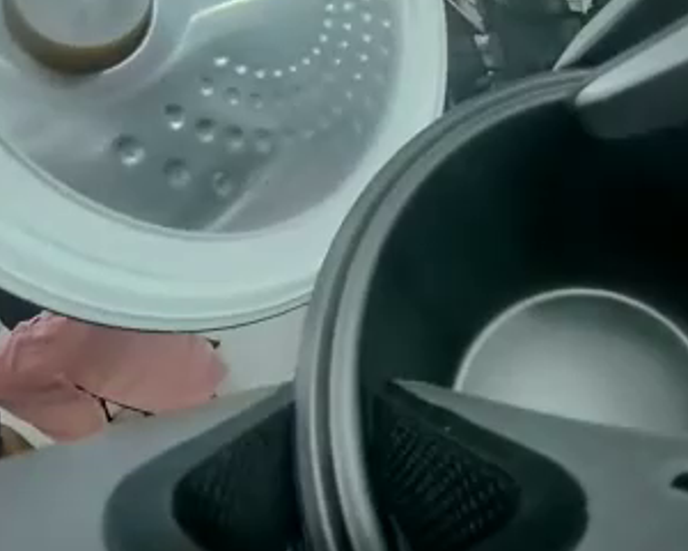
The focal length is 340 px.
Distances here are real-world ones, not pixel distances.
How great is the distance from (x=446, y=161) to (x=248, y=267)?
0.08 meters

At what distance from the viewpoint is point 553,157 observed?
0.13m

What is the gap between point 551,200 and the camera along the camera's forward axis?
5.33 inches

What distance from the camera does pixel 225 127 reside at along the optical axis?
0.390 feet

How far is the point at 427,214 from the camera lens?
0.378 ft

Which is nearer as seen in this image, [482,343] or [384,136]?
[482,343]

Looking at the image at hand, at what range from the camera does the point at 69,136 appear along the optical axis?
80 mm

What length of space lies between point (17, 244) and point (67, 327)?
0.69 metres

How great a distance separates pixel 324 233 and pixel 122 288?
0.278 ft

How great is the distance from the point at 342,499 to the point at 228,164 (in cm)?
11.5

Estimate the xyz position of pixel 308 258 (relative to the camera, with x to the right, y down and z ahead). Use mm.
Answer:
(-15, -7, 143)

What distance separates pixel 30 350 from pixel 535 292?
803mm

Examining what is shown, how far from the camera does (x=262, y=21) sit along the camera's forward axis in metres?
0.12

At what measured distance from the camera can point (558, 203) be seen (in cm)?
13.7

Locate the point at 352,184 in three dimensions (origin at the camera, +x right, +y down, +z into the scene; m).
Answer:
(0.004, -0.044, 0.165)

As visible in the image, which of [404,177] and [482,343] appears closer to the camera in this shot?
[404,177]

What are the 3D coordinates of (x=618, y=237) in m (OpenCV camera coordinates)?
(0.135, -0.014, 0.144)

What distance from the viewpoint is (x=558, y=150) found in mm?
125

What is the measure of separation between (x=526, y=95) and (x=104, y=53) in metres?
0.15

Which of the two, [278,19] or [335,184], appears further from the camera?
[335,184]

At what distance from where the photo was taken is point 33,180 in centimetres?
7.2
